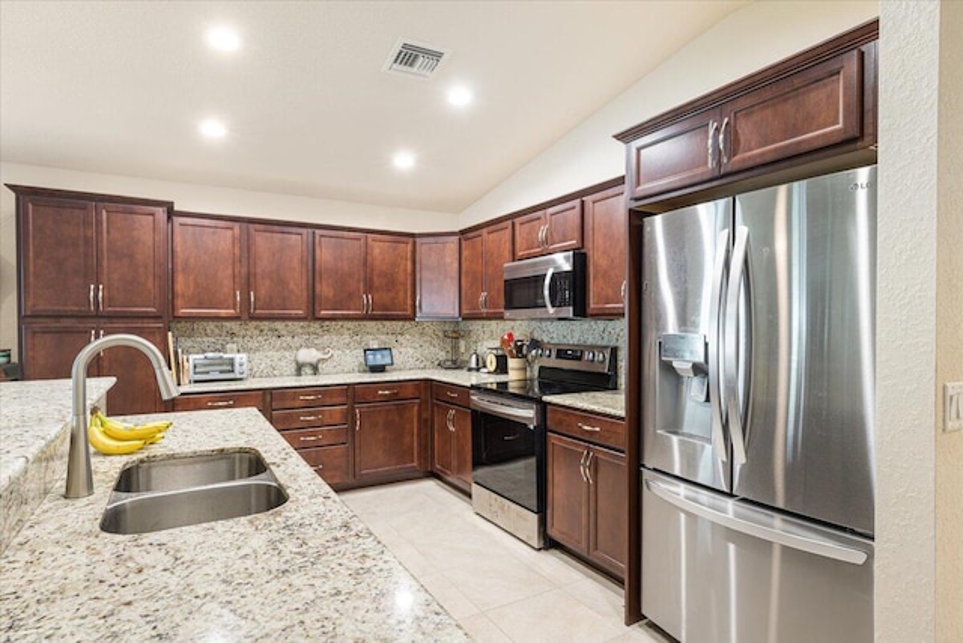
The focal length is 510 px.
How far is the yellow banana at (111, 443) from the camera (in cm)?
174.0
